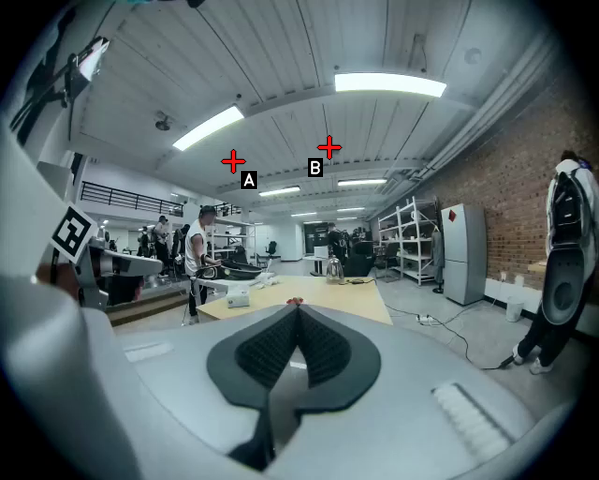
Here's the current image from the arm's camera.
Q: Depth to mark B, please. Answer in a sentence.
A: Its depth is about 7.9 feet.
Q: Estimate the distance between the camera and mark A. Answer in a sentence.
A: The camera is 8.7 feet from mark A.
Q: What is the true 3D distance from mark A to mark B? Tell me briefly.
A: Looks like 6.6 feet.
